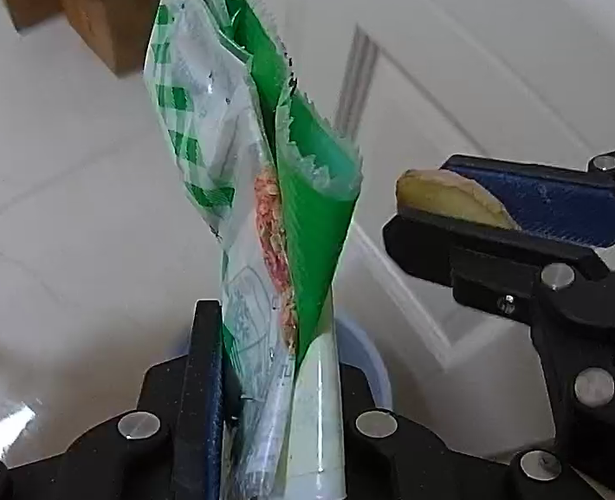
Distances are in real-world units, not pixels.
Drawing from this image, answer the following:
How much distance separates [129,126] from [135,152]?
0.216 feet

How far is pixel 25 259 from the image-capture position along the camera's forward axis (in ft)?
2.90

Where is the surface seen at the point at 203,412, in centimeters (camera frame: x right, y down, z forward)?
(-1.6, 2.6, 8.4)

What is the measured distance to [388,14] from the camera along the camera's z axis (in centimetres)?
35.0

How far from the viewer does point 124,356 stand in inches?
32.93

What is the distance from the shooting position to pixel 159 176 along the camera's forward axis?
98.8 cm

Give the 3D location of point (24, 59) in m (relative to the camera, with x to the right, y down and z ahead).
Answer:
(-0.638, -0.422, 1.090)

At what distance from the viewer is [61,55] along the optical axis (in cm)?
110.2

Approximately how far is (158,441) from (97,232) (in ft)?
3.00

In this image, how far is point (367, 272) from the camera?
61.7cm

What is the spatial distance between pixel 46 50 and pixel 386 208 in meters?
0.98

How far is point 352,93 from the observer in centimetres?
44.8

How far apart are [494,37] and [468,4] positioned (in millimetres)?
24

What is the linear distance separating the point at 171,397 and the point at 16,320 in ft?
2.90

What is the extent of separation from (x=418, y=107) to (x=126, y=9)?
799 mm

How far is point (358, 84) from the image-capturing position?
432 mm

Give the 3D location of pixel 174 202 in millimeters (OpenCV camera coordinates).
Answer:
(-235, -83, 967)

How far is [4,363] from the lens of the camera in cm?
80.2

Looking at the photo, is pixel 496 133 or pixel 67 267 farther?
pixel 67 267
